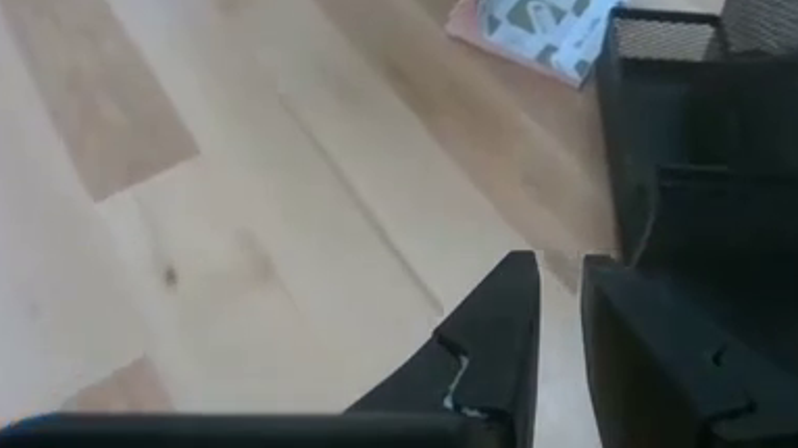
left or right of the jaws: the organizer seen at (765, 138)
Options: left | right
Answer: right
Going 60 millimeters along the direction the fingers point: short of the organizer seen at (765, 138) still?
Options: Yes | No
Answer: Yes
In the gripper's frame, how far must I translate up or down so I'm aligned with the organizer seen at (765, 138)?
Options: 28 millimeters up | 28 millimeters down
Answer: 28 millimeters down
